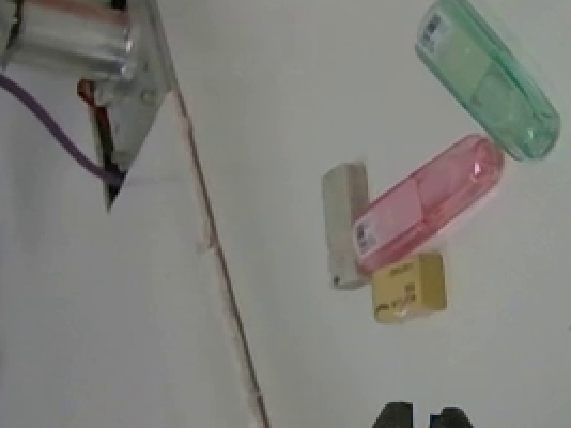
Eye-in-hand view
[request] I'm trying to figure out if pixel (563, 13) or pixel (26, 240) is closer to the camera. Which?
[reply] Pixel (563, 13)
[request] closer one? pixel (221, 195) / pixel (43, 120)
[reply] Pixel (221, 195)
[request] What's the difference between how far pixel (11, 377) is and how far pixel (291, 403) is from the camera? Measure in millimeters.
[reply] About 462 mm
